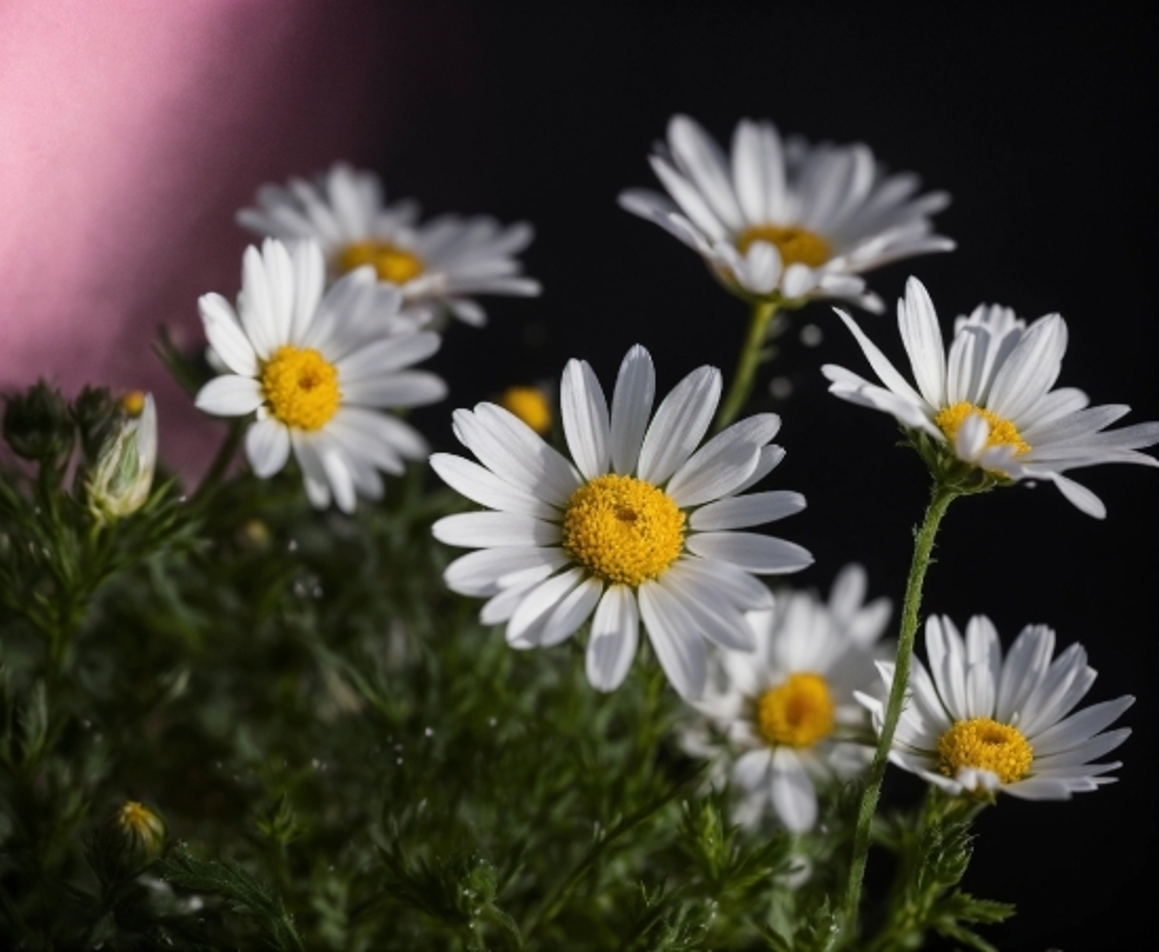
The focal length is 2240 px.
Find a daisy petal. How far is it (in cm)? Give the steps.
Position in the image: (631, 409)
Endpoints: (622, 472), (639, 346)
Size in the image = √((639 − 622)² + (472 − 346)²) = 127 px
True size ≈ 1.4 cm
Distance from the camera = focal length × true size / size in the image = 2240 × 1.4 / 127 = 24.7 cm
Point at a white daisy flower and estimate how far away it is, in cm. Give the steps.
Position in the image: (620, 523)
Endpoints: (430, 464), (810, 557)
Size in the image = √((810 − 430)² + (557 − 464)²) = 391 px
True size ≈ 4.0 cm
Distance from the camera = focal length × true size / size in the image = 2240 × 4.0 / 391 = 22.9 cm
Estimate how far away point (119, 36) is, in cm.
28.0
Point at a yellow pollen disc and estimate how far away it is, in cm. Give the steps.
Position in the image: (622, 529)
Endpoints: (563, 514), (683, 546)
Size in the image = √((683 − 563)² + (546 − 514)²) = 124 px
True size ≈ 1.3 cm
Distance from the camera = focal length × true size / size in the image = 2240 × 1.3 / 124 = 23.5 cm
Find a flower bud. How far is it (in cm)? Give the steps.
Position in the image: (125, 466)
Endpoints: (104, 521), (150, 394)
Size in the image = √((150 − 104)² + (521 − 394)²) = 135 px
True size ≈ 1.5 cm
Distance from the camera = focal length × true size / size in the image = 2240 × 1.5 / 135 = 24.9 cm
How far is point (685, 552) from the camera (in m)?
0.234
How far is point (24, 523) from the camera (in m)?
0.254
